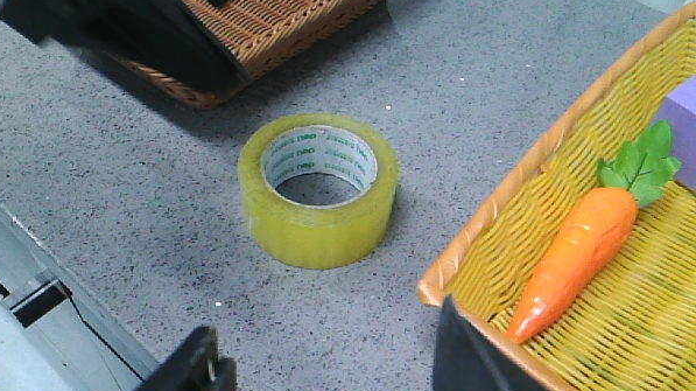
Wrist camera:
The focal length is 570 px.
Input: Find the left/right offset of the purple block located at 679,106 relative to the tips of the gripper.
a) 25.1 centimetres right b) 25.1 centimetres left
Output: a
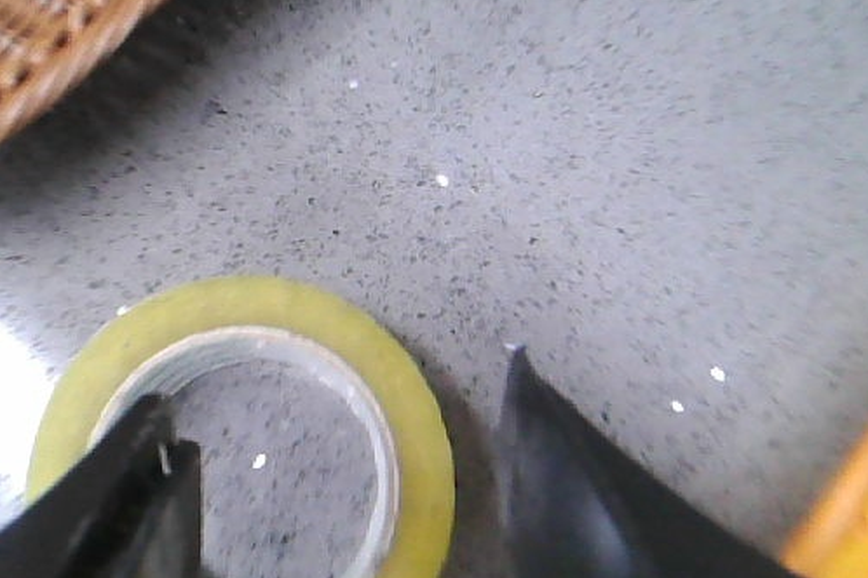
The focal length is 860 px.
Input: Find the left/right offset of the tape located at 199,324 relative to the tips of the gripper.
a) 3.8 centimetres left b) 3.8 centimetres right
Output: a
